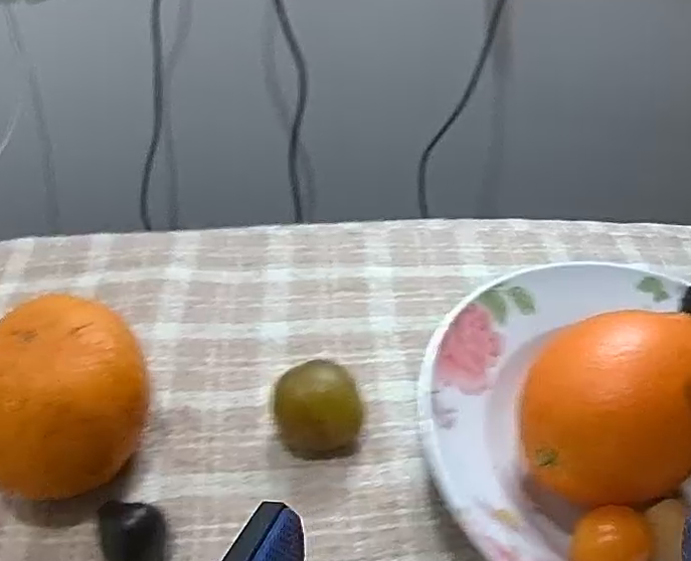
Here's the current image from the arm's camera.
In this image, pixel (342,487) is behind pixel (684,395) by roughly 4.6 cm.
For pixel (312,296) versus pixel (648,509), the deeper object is pixel (312,296).
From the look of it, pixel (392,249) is 31.7 cm from the camera.
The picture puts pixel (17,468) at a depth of 17.2 cm.
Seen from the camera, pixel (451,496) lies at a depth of 16.6 cm.
